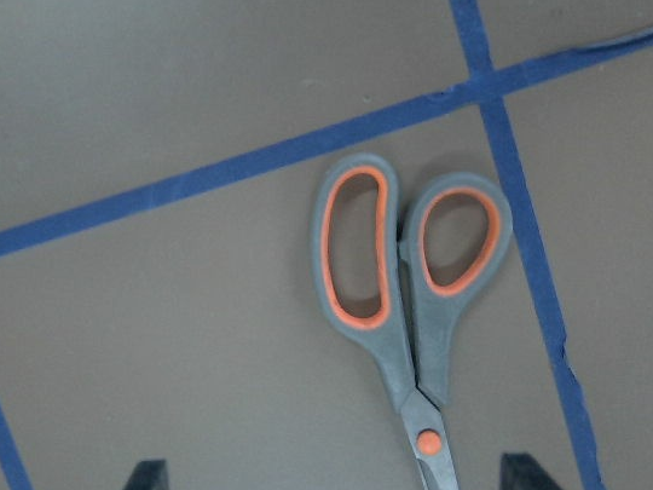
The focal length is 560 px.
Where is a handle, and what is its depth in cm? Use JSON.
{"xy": [381, 334], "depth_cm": 22.4}
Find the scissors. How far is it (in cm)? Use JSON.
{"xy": [411, 362], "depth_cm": 22.8}
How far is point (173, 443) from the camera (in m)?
0.247
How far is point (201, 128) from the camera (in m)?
0.227
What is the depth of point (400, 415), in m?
0.239
